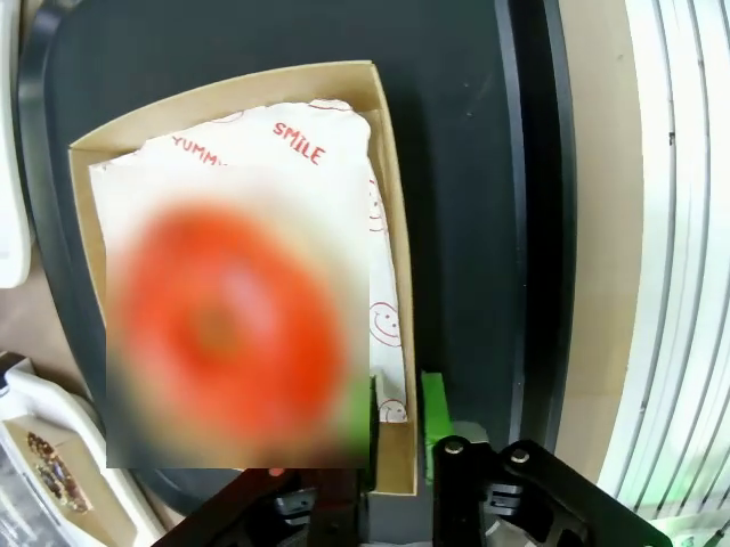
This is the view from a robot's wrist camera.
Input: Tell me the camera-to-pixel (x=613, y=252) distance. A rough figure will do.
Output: 13 cm.
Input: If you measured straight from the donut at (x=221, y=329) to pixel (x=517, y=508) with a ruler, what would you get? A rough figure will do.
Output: 11 cm.
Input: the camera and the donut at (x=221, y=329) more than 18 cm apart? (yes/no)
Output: No.
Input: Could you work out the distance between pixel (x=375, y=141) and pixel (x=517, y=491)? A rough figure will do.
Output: 10 cm.
